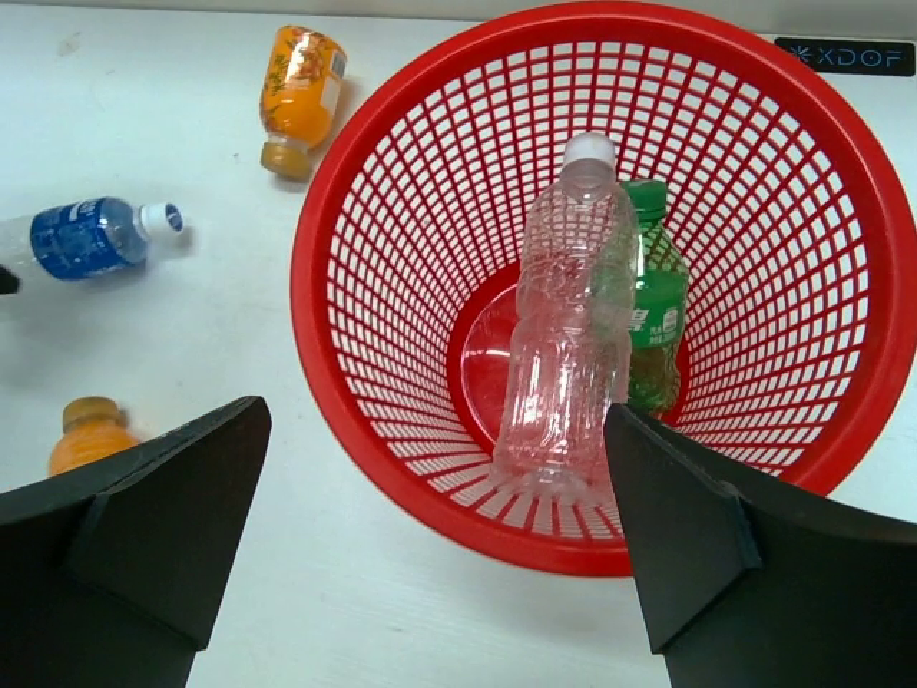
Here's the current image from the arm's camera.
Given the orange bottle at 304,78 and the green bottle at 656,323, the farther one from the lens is the orange bottle.
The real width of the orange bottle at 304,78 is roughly 2.5 in.
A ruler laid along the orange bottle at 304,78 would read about 4.8 in.
